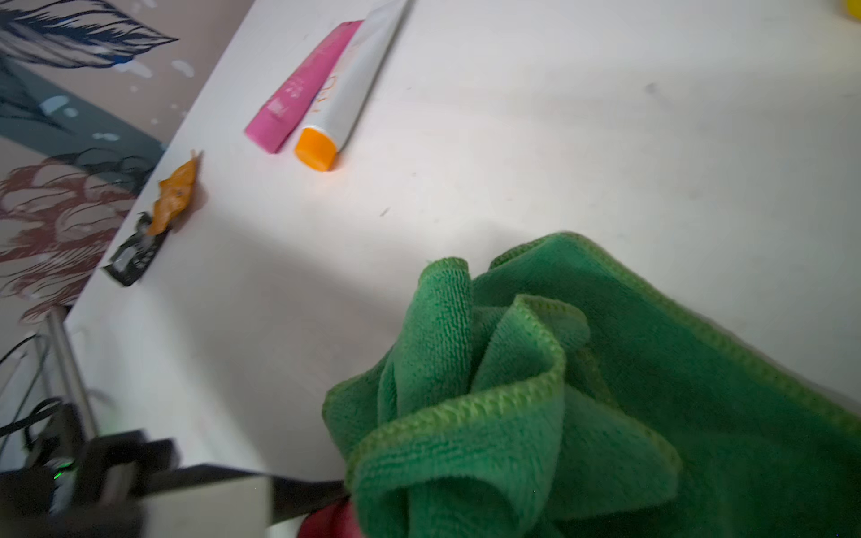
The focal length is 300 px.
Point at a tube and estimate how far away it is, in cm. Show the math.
Location: (330, 120)
Edge pixels: (332, 70), (369, 89)
Apparent size = √((369 - 332)² + (89 - 70)²) = 42 px
Physical size ≈ 3.1 cm
Depth = focal length · physical size / apparent size = 300 · 3.1 / 42 = 22.1 cm
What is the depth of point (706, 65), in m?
0.12
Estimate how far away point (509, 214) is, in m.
0.14
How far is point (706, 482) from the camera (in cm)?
8.1
